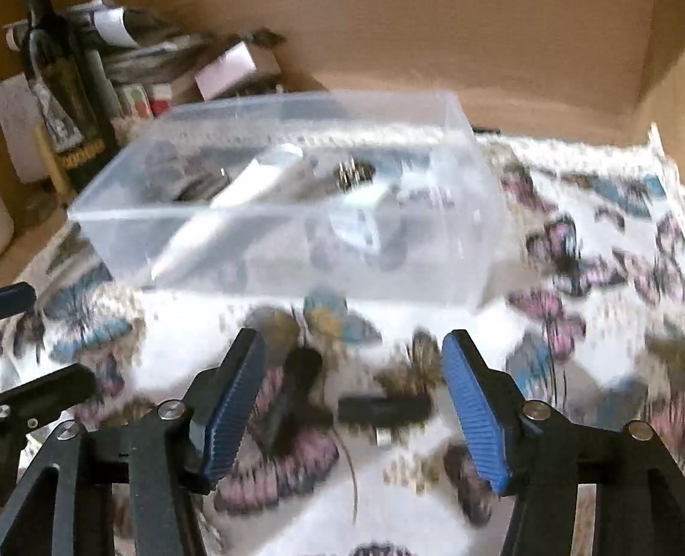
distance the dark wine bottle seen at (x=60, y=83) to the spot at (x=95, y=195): 17 centimetres.
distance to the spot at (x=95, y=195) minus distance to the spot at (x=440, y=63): -14 centimetres.
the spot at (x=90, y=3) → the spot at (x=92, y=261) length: 26 centimetres.
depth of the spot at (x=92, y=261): 27 centimetres.
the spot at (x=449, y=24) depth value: 31 centimetres.
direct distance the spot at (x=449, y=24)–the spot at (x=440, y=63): 5 centimetres.
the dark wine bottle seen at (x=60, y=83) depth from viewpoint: 25 centimetres.
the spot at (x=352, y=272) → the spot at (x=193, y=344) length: 11 centimetres.
